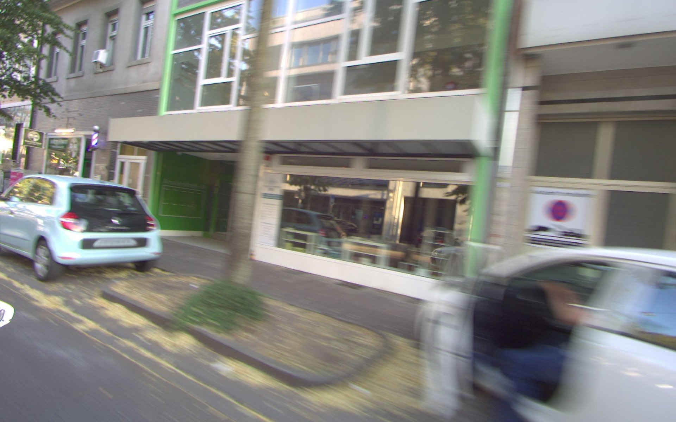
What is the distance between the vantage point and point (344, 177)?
7.42 metres

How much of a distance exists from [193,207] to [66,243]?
6.98 meters

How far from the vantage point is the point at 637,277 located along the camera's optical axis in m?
2.04

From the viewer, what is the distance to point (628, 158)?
5.90m

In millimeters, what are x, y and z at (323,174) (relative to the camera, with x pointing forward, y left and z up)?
(7675, 348, 976)

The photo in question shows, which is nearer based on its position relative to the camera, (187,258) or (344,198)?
(187,258)

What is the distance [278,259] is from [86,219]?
392cm

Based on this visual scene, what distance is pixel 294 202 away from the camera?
12.3 m

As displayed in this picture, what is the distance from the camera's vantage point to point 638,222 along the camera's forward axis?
19.0 ft

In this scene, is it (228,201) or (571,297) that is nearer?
(571,297)

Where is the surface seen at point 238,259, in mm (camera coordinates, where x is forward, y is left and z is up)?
(4215, 1232, -450)

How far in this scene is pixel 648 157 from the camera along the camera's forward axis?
5739mm

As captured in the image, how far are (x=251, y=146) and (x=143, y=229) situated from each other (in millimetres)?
2971

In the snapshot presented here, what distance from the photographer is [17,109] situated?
17086 mm

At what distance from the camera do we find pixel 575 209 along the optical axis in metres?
6.22

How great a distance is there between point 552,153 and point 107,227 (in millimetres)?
7724

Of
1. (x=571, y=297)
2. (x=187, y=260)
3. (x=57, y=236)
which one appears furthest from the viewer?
(x=187, y=260)

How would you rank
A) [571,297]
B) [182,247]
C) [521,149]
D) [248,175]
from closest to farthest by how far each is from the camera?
1. [571,297]
2. [248,175]
3. [521,149]
4. [182,247]

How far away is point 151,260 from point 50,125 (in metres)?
13.5

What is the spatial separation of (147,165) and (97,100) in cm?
436

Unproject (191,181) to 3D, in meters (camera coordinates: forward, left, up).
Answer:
(11.68, 4.99, 1.27)

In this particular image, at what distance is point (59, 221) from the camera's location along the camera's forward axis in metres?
5.04

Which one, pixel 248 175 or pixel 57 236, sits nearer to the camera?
pixel 248 175
